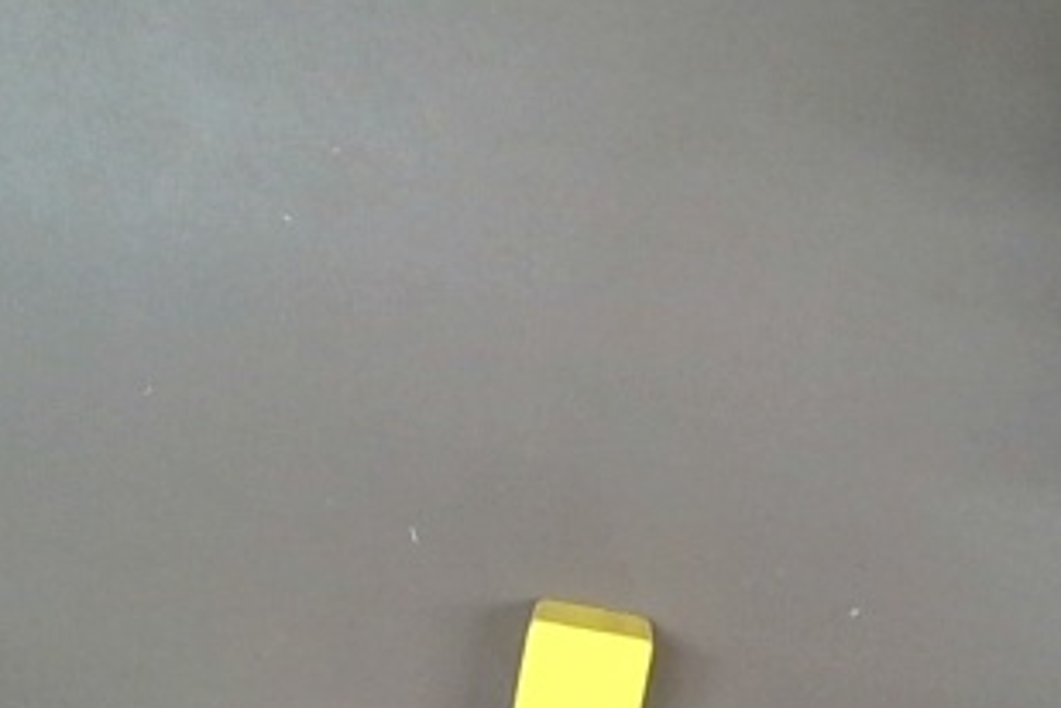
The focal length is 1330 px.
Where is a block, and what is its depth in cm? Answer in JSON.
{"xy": [578, 678], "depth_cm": 53.1}
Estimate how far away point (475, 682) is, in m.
0.58
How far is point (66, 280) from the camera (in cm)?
57.0
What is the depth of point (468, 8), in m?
0.55
